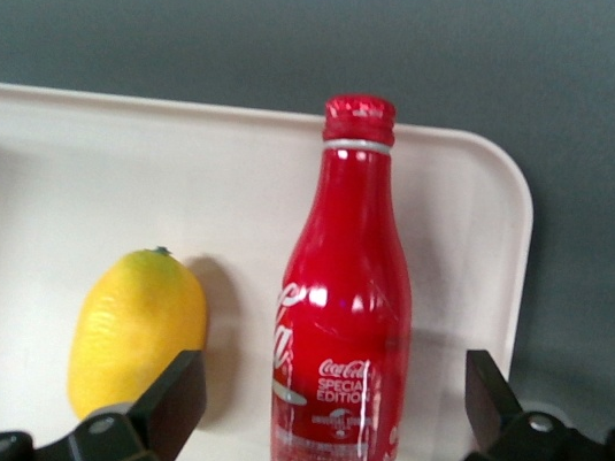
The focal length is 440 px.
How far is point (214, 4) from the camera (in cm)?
23.7
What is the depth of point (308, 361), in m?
0.149
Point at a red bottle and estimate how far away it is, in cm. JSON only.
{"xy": [347, 309], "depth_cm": 14.7}
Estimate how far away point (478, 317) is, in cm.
19.2
